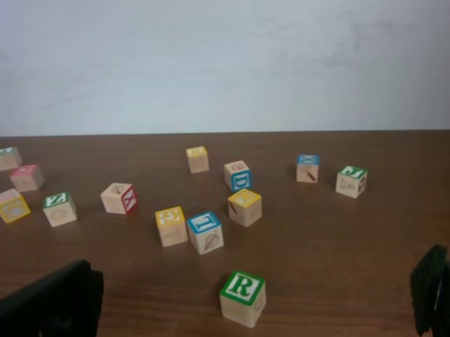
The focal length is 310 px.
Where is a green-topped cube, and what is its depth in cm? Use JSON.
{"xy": [244, 289], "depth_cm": 25.7}
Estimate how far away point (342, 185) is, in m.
0.416
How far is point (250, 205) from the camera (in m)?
0.361
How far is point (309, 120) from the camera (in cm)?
60.7
